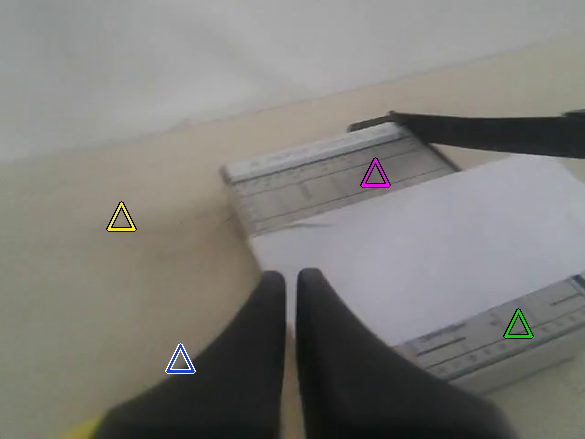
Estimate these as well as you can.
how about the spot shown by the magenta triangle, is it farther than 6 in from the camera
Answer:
Yes
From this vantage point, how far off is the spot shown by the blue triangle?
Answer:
11.3 in
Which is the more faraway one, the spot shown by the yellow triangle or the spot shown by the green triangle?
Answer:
The spot shown by the yellow triangle
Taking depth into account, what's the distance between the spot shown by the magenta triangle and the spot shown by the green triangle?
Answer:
6.3 in
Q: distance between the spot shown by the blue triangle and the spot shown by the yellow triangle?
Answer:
6.1 in
